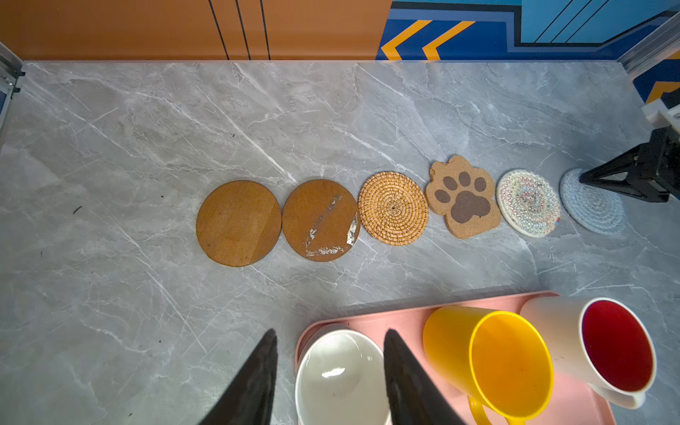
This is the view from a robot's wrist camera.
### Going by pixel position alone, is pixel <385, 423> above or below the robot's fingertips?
Below

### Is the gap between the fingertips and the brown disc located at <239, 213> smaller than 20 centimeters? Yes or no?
No

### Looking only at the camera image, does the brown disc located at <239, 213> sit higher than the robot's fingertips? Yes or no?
Yes

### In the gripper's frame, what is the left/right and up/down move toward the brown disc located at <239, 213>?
Left: 11.9 centimeters / down: 6.1 centimeters

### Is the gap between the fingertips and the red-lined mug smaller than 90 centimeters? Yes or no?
Yes

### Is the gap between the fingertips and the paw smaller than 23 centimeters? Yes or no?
No

